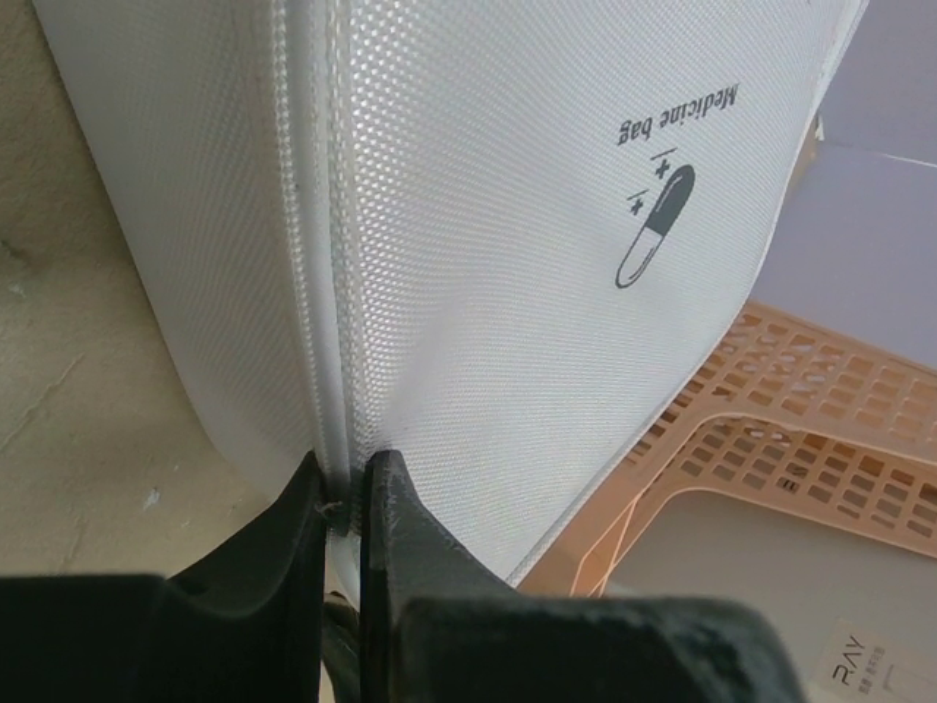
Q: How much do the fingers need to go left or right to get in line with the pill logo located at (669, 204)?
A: right by 8.8 centimeters
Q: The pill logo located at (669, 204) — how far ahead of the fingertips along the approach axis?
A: 7.4 centimeters
